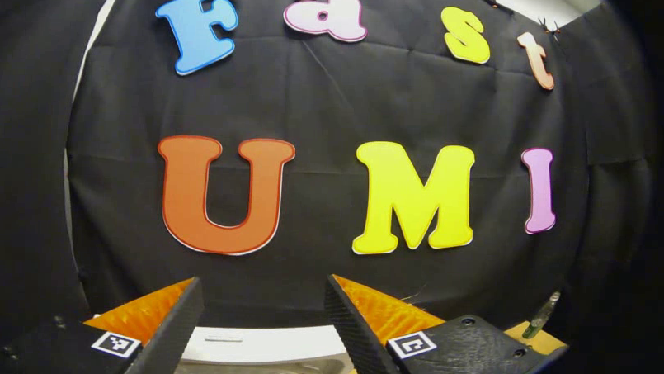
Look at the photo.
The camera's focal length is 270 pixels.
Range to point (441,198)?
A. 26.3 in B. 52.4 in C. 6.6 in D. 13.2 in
A

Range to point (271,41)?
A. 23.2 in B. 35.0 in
A

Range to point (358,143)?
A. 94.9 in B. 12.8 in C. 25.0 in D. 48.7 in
C

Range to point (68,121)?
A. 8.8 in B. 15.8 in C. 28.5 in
B

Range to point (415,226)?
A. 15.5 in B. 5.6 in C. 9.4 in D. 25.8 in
D

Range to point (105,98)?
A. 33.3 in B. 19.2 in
B

